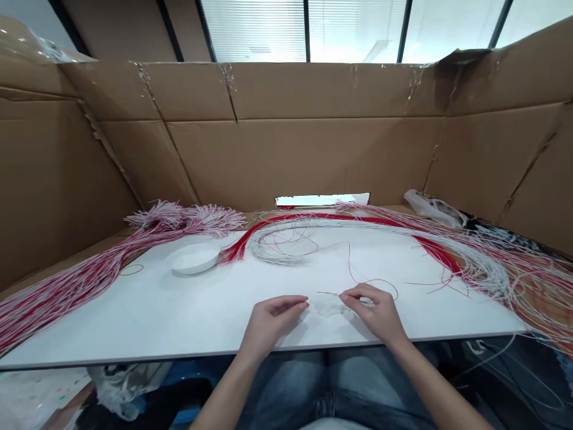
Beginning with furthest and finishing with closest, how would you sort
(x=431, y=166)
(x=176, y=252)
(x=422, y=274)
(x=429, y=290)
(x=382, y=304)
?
1. (x=431, y=166)
2. (x=176, y=252)
3. (x=422, y=274)
4. (x=429, y=290)
5. (x=382, y=304)

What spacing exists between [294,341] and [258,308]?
3.58 inches

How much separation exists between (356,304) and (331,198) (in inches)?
25.08

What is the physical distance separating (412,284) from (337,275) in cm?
16.1

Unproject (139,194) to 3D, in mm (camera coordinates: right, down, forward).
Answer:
(-565, -106, 862)

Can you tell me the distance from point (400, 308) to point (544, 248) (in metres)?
0.475

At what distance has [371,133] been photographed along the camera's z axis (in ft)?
1.963

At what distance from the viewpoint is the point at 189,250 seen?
583 millimetres

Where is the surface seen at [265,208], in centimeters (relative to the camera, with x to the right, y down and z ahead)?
(-8.3, -3.6, 85.4)

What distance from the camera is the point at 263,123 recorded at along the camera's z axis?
62.5 centimetres

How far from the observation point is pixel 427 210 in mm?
633

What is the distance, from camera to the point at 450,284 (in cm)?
36.1

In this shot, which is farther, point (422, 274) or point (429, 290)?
point (422, 274)

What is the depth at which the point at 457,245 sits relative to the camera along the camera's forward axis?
18.30 inches

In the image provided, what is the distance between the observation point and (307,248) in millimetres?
547

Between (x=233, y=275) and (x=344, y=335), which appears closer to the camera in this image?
(x=344, y=335)

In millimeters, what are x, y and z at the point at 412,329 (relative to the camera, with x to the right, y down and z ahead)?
(207, 252, 291)

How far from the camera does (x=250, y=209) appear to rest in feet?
2.842

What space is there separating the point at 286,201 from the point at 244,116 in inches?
16.23

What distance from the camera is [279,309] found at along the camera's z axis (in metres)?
0.343

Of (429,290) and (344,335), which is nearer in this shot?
(344,335)

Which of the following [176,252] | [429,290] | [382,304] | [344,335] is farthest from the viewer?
[176,252]

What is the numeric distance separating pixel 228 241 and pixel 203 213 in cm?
20.1
